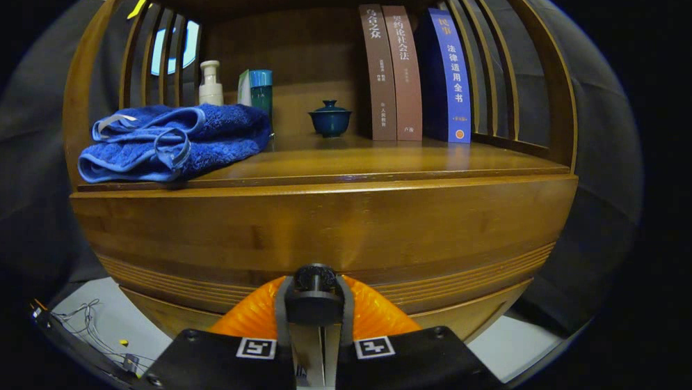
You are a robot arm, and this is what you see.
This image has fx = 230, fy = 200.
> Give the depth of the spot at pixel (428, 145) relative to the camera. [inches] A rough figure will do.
10
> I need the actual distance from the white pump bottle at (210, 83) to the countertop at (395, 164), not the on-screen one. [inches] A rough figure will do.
14
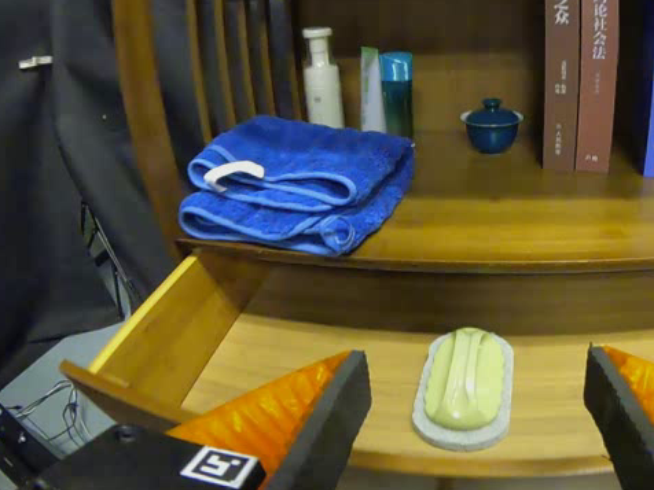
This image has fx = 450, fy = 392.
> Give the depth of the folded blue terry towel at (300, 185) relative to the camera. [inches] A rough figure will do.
15
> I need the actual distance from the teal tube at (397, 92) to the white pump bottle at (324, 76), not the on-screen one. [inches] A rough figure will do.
4
